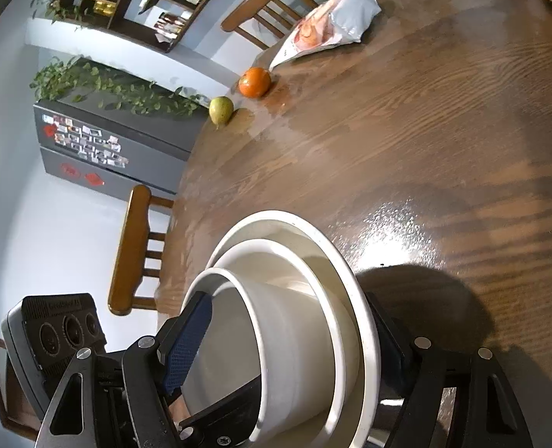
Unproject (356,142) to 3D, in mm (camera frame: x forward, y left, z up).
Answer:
(192, -70, 72)

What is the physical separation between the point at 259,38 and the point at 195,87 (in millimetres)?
487

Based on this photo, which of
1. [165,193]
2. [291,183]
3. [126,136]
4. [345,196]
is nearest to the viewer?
[345,196]

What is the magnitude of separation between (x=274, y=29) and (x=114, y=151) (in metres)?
1.096

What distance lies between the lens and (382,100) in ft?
0.594

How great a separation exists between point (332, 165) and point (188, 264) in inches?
12.96

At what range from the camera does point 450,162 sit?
0.122 m

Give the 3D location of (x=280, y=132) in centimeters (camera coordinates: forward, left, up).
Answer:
(29.8, -0.5, 12.1)

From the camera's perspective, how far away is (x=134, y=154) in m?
1.172

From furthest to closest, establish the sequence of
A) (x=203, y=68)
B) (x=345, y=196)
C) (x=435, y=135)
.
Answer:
(x=203, y=68)
(x=345, y=196)
(x=435, y=135)

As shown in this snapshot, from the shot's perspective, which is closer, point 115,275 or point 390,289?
point 390,289

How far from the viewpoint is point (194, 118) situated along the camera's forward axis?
1348 millimetres

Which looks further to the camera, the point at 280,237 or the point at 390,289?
the point at 390,289

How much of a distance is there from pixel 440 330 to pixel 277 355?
0.324 ft

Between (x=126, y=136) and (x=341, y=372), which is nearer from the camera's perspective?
(x=341, y=372)

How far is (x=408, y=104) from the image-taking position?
0.157 m

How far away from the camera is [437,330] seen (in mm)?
102

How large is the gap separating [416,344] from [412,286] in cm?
6.7

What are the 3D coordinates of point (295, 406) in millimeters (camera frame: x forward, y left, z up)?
(72, -7, -70)

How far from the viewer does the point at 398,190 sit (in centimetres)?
15.0

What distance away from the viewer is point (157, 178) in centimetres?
141.0

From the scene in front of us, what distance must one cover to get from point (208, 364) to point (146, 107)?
141.7 centimetres

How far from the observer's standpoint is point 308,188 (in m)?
0.225
